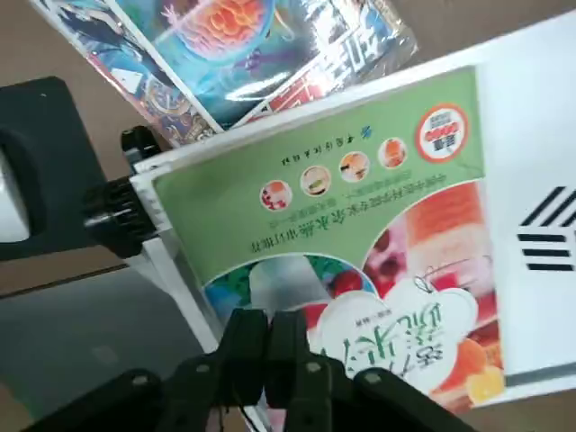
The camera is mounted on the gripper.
Between the book seen at (333, 189) and the point at (100, 15), what's the distance? 24.6 cm.
Between the point at (517, 44) and the point at (307, 200), what's the distance? 13.7 cm.
Between the point at (219, 359) and the point at (199, 352), what's the distance? 34.0 cm.
Between the point at (243, 326) and the point at (67, 240), what's the distance? 32.2 cm.
So how far away from us is the book seen at (333, 189) in this picture? 19.2 cm.
Is the point at (67, 240) or the point at (219, 359) the nearer one? The point at (219, 359).
How far away from the viewer does the point at (307, 200) sit? 19.2 cm.
